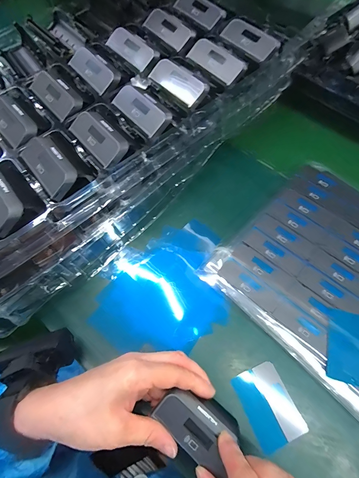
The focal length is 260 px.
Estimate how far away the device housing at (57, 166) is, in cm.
25.9
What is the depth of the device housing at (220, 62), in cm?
31.6
